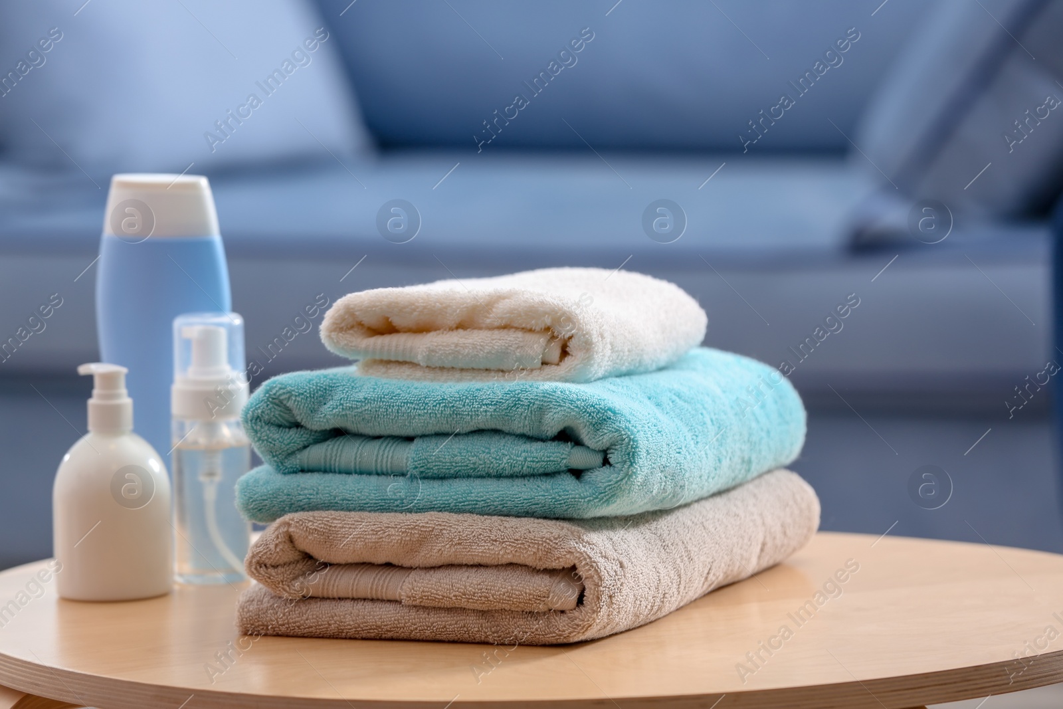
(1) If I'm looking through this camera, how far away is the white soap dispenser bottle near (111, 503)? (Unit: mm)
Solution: 1129
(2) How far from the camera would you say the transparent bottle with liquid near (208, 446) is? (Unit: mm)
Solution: 1186
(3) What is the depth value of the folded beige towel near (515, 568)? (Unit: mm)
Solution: 1020
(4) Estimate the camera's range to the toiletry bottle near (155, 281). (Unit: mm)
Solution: 1243
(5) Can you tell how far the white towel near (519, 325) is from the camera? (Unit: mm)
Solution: 1068
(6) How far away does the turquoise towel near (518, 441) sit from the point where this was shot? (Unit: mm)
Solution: 1035
